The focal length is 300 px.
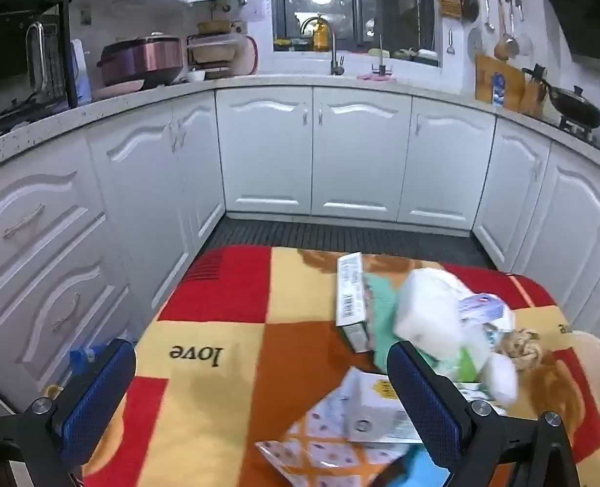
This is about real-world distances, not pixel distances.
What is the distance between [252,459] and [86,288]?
22.22 inches

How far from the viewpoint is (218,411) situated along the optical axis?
22.6 centimetres

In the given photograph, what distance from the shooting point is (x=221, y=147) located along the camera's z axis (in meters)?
1.408

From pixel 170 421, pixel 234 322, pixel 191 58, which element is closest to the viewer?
pixel 170 421

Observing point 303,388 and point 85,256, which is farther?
point 85,256

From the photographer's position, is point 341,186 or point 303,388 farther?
point 341,186

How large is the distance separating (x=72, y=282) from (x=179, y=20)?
165.1 centimetres

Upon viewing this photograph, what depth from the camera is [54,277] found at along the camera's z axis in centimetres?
43.8

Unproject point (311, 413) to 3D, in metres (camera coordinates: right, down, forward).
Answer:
(0.012, 0.129, 0.204)

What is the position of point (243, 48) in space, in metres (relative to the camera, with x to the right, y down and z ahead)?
(-0.309, -1.223, 1.569)

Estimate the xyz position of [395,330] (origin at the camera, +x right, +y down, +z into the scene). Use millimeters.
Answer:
(77, 67, 223)

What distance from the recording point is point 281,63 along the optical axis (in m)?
1.635

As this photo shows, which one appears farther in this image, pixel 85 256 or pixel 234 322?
pixel 85 256

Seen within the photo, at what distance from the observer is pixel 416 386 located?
87mm

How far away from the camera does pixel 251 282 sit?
38.3cm

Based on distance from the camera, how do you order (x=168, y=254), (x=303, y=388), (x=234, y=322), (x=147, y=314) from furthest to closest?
1. (x=168, y=254)
2. (x=147, y=314)
3. (x=234, y=322)
4. (x=303, y=388)

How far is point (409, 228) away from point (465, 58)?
122.2 cm

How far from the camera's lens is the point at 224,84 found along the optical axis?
4.028 ft

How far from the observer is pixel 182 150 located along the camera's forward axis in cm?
100.4

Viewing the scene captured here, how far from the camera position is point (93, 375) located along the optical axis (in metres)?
0.070

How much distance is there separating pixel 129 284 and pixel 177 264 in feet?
1.037

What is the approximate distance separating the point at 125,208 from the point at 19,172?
35.9cm

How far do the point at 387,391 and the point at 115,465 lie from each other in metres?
0.228
